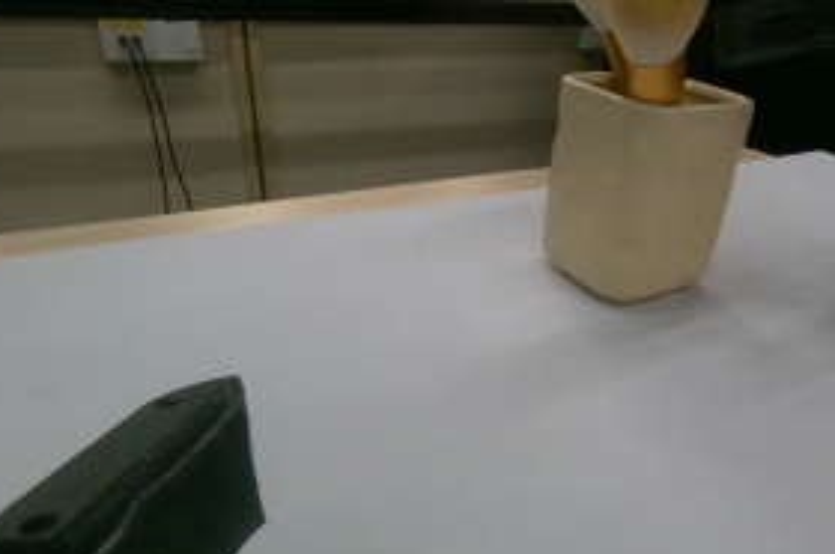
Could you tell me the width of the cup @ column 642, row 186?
Approximately 9.9 centimeters.
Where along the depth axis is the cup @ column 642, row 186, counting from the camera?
Approximately 32.0 centimeters.
